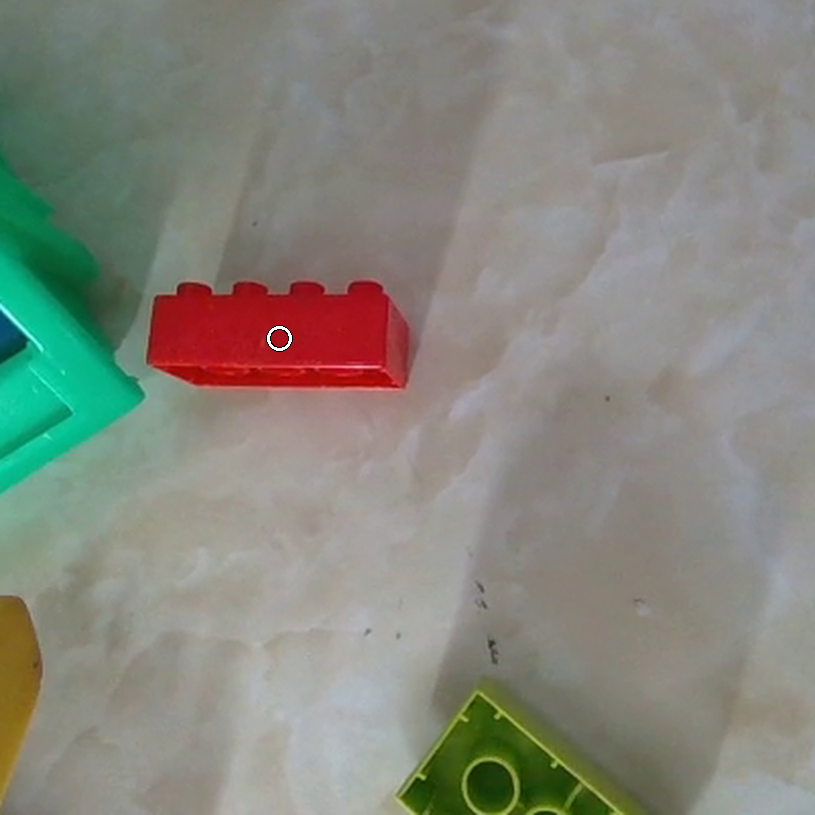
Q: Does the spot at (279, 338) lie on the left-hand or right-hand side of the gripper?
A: left
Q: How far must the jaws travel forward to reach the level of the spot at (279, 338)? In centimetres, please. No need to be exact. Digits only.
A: 12
